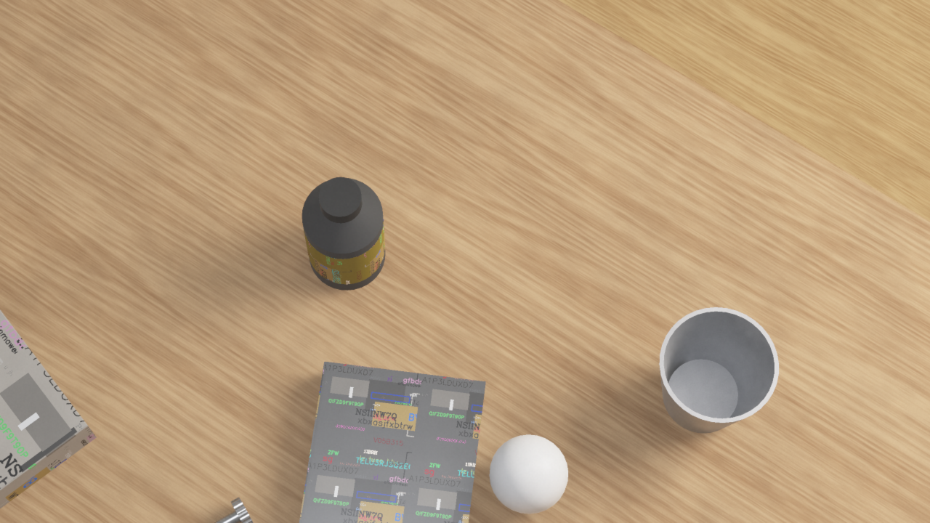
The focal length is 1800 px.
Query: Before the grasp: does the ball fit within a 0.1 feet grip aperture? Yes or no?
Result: no
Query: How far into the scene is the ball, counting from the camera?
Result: 4.2 feet
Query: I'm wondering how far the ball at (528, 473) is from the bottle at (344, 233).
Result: 0.7 feet
